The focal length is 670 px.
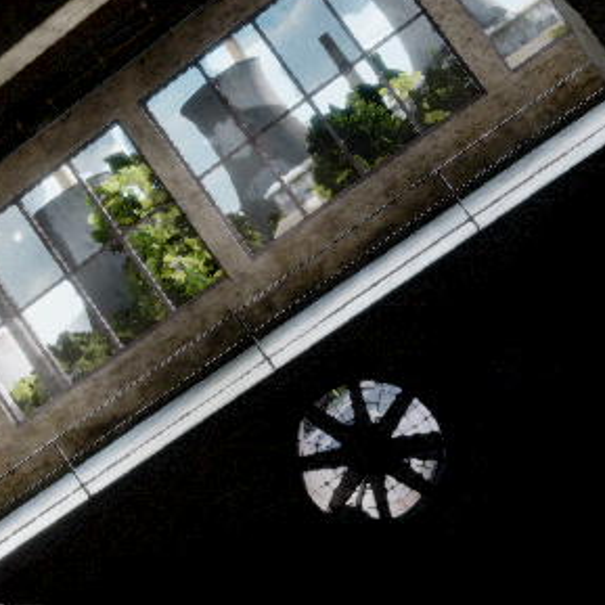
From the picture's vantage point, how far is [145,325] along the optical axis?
2655cm

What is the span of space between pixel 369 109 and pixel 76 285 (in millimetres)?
15324

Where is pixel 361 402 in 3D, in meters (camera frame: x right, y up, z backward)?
(0.76, -1.24, -9.03)

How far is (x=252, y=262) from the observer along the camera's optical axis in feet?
29.2

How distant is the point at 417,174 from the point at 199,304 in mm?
3346

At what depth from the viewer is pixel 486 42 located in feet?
26.3

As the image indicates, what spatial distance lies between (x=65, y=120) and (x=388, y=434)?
5980mm

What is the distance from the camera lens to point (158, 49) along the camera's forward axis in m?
8.41

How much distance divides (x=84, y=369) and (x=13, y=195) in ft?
215

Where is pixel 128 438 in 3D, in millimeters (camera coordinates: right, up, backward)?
(-2224, -1677, -8945)

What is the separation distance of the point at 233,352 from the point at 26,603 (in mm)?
4738

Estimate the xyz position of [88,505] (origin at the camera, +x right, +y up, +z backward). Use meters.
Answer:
(-2.11, -1.95, -7.00)

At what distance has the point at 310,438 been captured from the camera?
807 inches

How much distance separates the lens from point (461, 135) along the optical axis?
326 inches

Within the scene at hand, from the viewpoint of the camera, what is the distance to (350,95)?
25186 millimetres

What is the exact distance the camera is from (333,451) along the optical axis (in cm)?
936

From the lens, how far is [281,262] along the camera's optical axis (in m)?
8.85

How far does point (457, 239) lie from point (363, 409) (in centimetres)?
345
